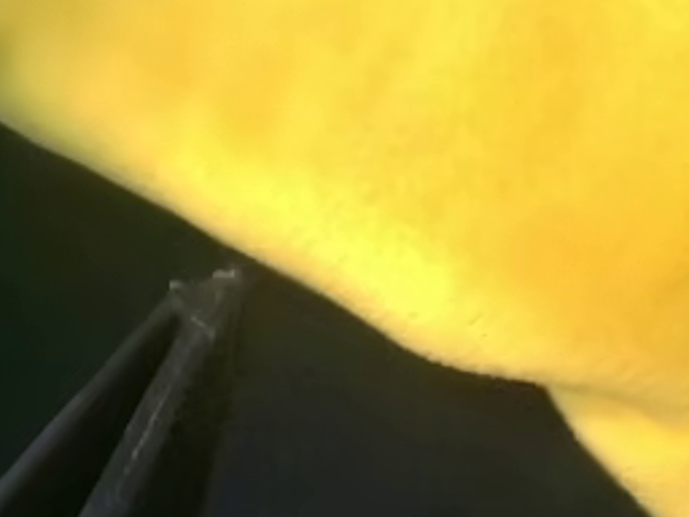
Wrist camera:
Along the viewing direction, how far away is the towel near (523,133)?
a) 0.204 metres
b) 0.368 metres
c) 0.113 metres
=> a) 0.204 metres
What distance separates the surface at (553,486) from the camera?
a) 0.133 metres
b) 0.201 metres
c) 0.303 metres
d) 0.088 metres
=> b) 0.201 metres
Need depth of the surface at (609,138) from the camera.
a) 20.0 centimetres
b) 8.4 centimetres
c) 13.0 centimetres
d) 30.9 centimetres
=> a) 20.0 centimetres
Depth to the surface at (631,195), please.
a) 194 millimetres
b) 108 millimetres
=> a) 194 millimetres
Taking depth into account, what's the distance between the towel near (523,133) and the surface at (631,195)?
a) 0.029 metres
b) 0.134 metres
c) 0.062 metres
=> a) 0.029 metres
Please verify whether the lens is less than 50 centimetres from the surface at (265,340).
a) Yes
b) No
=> a) Yes
